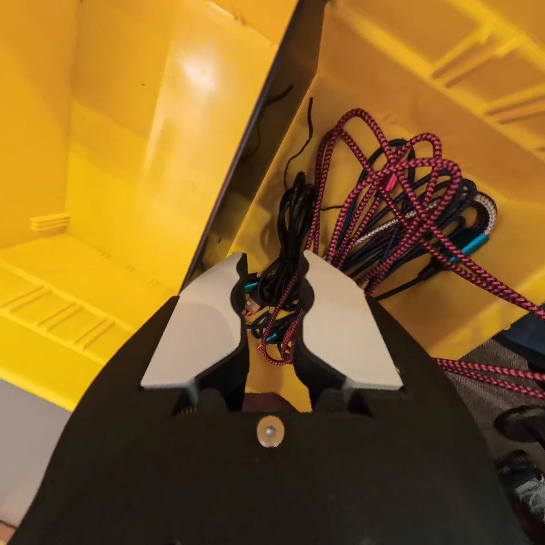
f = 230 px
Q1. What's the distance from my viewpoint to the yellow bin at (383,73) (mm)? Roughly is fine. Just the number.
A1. 91

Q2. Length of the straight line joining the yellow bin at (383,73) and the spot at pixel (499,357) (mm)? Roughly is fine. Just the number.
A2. 1314

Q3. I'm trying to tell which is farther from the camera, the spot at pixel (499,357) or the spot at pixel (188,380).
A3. spot at pixel (499,357)

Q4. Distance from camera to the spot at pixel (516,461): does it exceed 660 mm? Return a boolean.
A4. true

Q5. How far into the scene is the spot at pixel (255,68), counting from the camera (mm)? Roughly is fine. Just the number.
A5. 126

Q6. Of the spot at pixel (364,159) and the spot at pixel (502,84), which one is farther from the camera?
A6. spot at pixel (364,159)

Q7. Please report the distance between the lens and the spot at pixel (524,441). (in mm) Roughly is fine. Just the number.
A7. 1103

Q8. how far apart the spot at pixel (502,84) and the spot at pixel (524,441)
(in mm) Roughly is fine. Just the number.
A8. 1777

